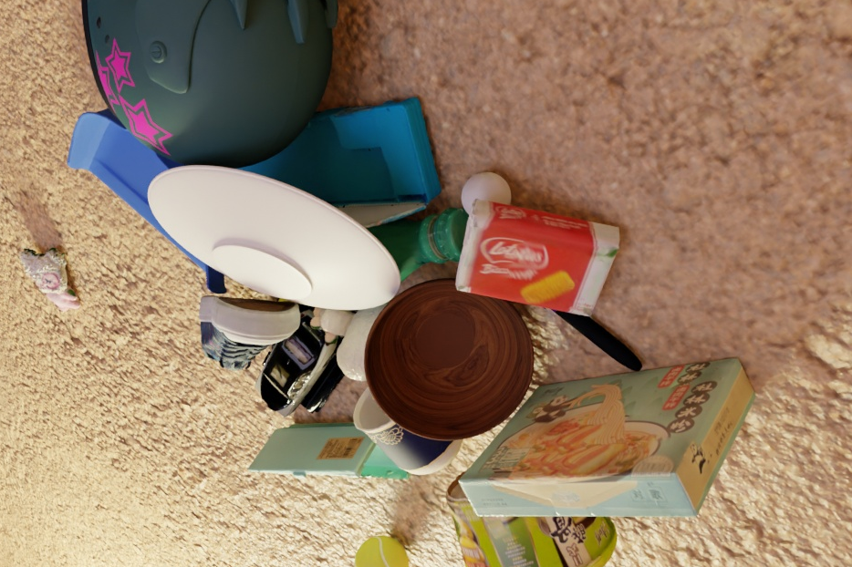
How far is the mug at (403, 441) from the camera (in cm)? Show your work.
Opposite edges: (353, 411), (449, 464)
True span ~ 10.9 cm
Apparent span = sqrt((449 - 353)**2 + (464 - 411)**2) = 110 px
Focal length ~ 840 px
Distance from the camera = focal length * true span / apparent span = 840 * 10.9 / 110 = 83.2 cm
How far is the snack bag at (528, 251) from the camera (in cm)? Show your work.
Opposite edges: (463, 242), (609, 272)
True span ~ 11.7 cm
Apparent span = sqrt((609 - 463)**2 + (272 - 242)**2) = 149 px
Distance from the camera = focal length * true span / apparent span = 840 * 11.7 / 149 = 66.0 cm
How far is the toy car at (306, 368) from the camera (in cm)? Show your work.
Opposite edges: (328, 332), (273, 410)
True span ~ 10.4 cm
Apparent span = sqrt((328 - 273)**2 + (410 - 332)**2) = 95 px
Distance from the camera = focal length * true span / apparent span = 840 * 10.4 / 95 = 92.0 cm
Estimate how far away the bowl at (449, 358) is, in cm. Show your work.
Opposite edges: (363, 358), (534, 358)
True span ~ 15.4 cm
Apparent span = 534 - 363 = 171 px
Distance from the camera = focal length * true span / apparent span = 840 * 15.4 / 171 = 75.6 cm
